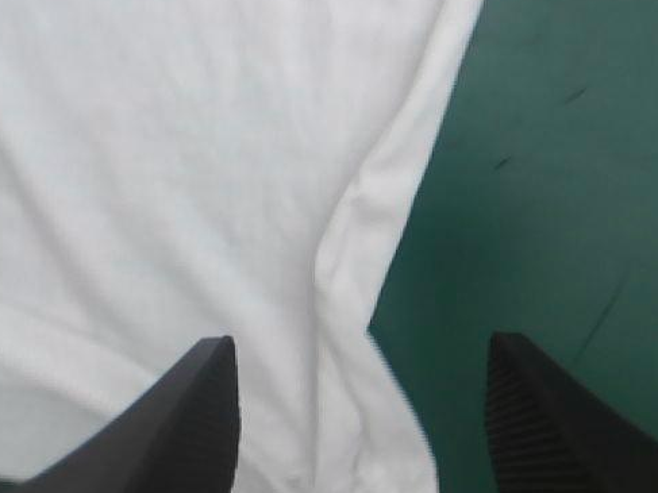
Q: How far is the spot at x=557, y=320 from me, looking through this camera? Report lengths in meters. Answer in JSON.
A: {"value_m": 0.234}
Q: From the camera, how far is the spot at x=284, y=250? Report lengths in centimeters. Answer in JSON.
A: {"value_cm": 24.0}
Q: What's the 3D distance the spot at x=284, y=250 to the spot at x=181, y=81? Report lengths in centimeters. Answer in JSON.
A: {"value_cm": 6.8}
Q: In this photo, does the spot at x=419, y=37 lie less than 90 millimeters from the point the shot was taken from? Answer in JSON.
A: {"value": false}
